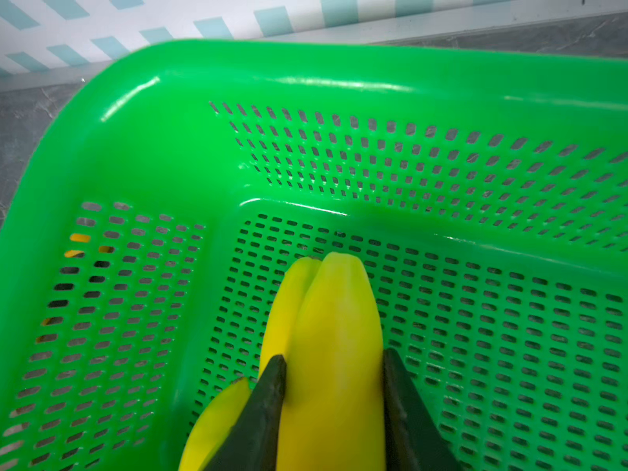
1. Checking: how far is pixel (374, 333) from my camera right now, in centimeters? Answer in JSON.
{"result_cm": 8.9}
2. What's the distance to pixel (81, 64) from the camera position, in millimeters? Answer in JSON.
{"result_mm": 315}
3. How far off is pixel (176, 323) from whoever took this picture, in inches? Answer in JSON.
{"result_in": 7.3}
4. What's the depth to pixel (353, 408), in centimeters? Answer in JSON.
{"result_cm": 7.6}
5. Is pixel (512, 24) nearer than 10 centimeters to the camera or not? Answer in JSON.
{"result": false}
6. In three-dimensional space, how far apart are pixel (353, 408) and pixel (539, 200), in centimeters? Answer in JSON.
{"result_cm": 11.8}
